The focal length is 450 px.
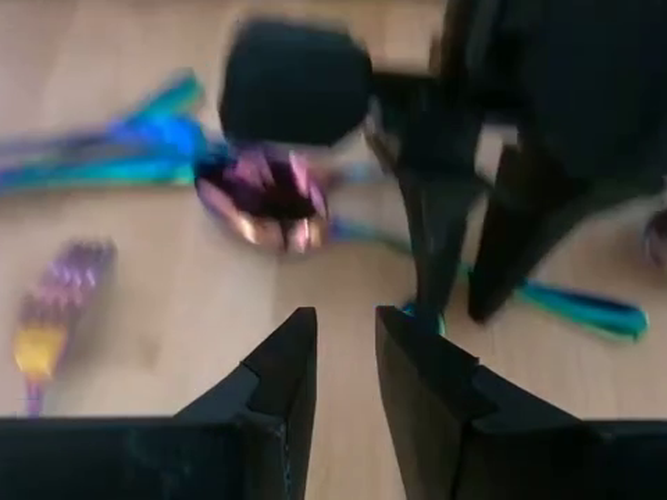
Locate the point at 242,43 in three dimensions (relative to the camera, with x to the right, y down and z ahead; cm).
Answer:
(-2.6, -5.9, 12.8)

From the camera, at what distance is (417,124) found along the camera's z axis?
0.480 ft

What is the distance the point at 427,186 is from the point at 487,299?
66 millimetres

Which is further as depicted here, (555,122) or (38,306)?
(38,306)

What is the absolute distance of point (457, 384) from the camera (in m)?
0.07

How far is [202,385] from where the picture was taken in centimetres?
19.0

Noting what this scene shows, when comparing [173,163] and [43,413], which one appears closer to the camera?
[43,413]

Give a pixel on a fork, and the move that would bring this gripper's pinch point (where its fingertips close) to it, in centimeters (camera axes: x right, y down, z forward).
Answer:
(49, 313), offset (-13.2, 0.9, 8.4)

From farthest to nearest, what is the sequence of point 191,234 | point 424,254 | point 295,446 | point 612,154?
point 191,234 → point 424,254 → point 612,154 → point 295,446

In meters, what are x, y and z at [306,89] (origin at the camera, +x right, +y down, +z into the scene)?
(-0.008, -0.046, 0.130)

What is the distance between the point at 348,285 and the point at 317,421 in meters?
0.06

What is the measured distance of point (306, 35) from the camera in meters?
0.13

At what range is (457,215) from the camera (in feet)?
0.55

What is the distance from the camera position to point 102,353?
0.20 metres

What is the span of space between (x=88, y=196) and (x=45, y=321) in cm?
7.0

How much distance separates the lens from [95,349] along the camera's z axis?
0.20 meters

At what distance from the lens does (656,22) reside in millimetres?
90

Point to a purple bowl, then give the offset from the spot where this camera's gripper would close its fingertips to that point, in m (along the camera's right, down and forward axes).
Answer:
[264, 209], offset (-0.036, -0.039, 0.099)
